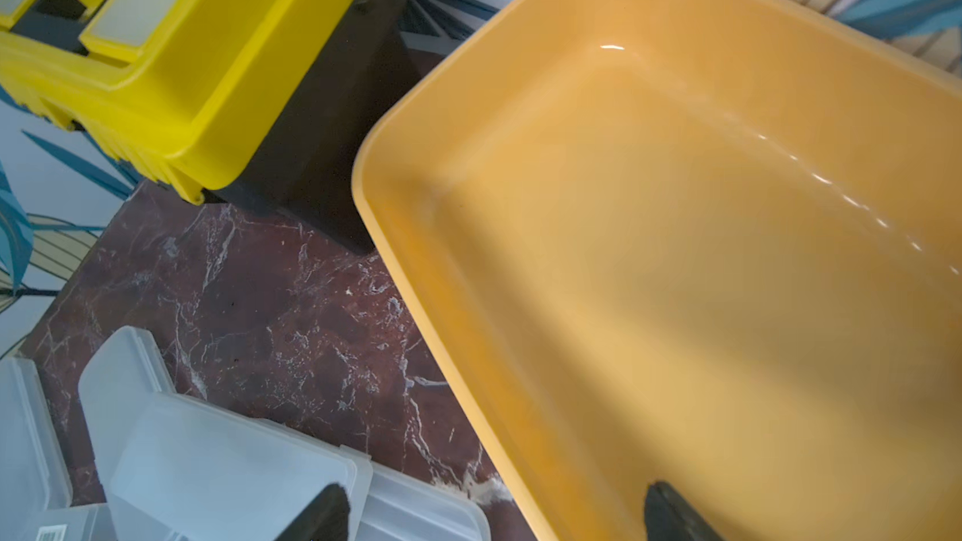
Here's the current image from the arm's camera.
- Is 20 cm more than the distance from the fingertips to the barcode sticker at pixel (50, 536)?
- No
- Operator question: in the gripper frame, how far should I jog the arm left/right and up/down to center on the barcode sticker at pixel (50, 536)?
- 35.2 cm left, 21.7 cm down
